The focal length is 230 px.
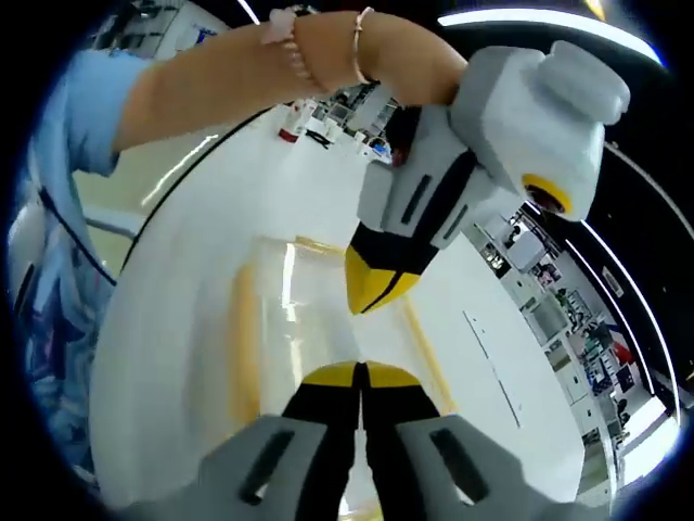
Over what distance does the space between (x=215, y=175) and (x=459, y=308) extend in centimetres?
54.8

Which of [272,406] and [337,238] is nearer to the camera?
[272,406]

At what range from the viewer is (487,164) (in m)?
0.098

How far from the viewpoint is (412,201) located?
0.350 ft

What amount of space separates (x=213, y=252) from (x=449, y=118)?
0.814 feet

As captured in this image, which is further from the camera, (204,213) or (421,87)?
(204,213)

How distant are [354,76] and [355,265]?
11.7 cm

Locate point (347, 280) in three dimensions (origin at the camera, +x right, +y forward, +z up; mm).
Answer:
(-8, 141, -11)

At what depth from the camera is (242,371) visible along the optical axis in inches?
5.98

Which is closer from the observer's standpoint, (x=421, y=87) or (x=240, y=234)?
(x=421, y=87)

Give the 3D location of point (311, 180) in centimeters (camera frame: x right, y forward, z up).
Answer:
(-11.4, 50.6, 19.4)

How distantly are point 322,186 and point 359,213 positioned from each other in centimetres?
44.2

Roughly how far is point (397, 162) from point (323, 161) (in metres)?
0.669

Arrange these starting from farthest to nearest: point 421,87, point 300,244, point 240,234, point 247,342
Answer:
point 300,244 → point 240,234 → point 247,342 → point 421,87

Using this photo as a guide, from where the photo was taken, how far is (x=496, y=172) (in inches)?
3.91

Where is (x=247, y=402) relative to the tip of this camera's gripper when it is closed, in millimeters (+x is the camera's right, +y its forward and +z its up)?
(-97, 8, -52)

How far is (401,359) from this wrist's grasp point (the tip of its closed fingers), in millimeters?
155

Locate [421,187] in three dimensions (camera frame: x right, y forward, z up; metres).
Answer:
(0.030, 0.103, 0.036)

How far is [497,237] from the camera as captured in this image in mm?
2394

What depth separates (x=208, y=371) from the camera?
0.134 m

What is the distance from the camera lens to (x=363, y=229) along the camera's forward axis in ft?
0.398

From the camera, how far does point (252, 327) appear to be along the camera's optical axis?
18.7 centimetres

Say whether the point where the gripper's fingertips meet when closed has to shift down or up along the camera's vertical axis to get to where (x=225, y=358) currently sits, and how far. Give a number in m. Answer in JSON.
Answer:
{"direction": "down", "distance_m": 0.023}

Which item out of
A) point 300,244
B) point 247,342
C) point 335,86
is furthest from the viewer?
point 300,244

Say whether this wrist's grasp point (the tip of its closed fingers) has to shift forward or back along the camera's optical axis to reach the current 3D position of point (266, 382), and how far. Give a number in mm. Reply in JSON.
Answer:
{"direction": "forward", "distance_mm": 30}

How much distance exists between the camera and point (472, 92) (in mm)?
63

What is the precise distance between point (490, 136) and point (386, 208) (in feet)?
0.187
